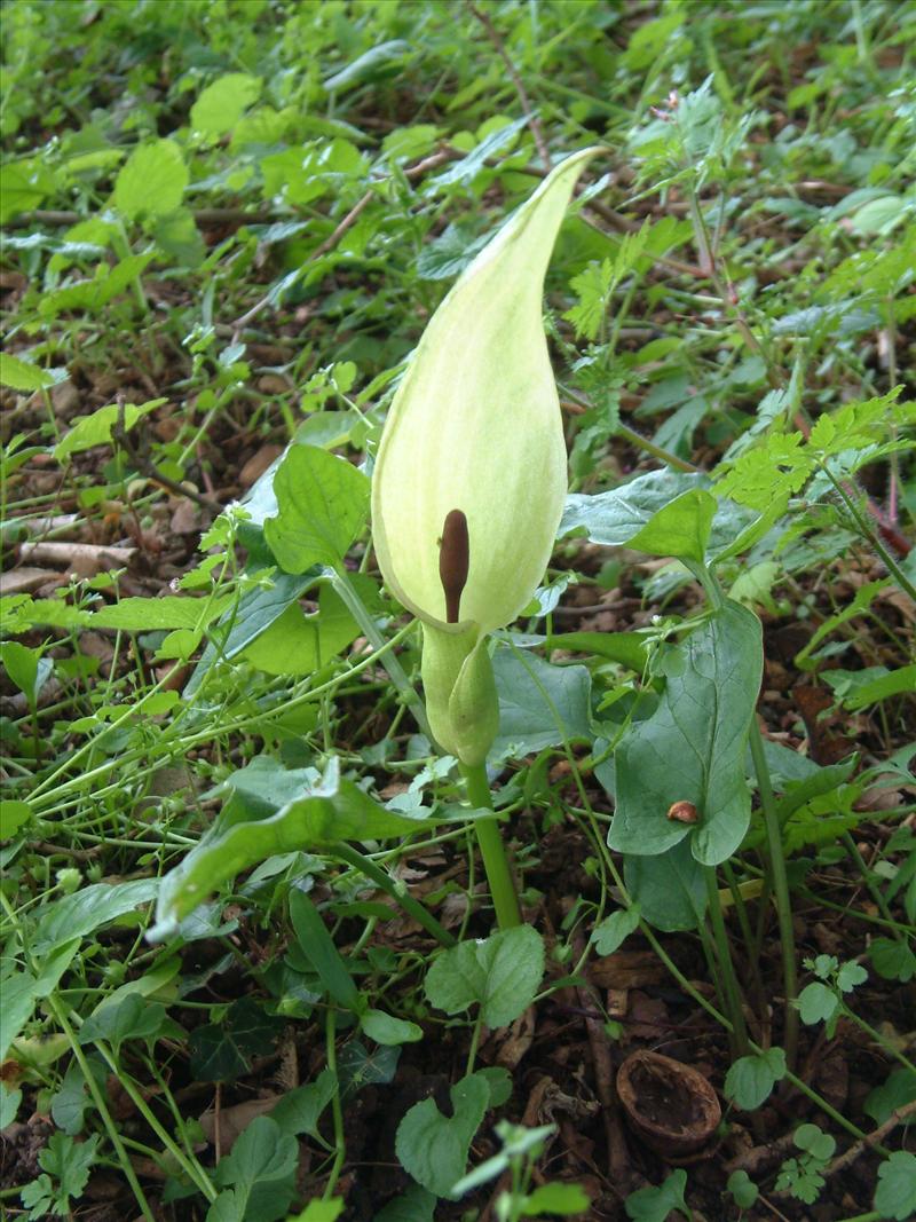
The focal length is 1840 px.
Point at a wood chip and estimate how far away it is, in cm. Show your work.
Pixel: (78, 557)
Edge pixels: (20, 551), (131, 560)
Size in pixels = sqrt((131 - 20)**2 + (560 - 551)**2) = 111 px
True size ~ 5.1 cm
Distance = focal length * true size / size in pixels = 1840 * 5.1 / 111 = 84.5 cm
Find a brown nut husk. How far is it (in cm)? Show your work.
Pixel: (670, 1106)
Edge pixels: (628, 1057), (709, 1153)
Size in pixels = sqrt((709 - 628)**2 + (1153 - 1057)**2) = 126 px
True size ~ 3.9 cm
Distance = focal length * true size / size in pixels = 1840 * 3.9 / 126 = 57.0 cm
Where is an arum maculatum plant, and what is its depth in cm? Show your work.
Pixel: (476, 485)
Edge pixels: (500, 924), (574, 154)
Size in pixels = sqrt((574 - 500)**2 + (924 - 154)**2) = 774 px
True size ~ 21.9 cm
Distance = focal length * true size / size in pixels = 1840 * 21.9 / 774 = 52.1 cm
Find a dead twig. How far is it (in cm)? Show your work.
Pixel: (349, 222)
Edge pixels: (233, 328), (450, 149)
Size in pixels = sqrt((450 - 233)**2 + (328 - 149)**2) = 281 px
True size ~ 14.5 cm
Distance = focal length * true size / size in pixels = 1840 * 14.5 / 281 = 94.9 cm
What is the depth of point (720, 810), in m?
0.533
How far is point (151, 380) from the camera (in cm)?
98.3
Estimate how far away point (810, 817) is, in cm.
60.1
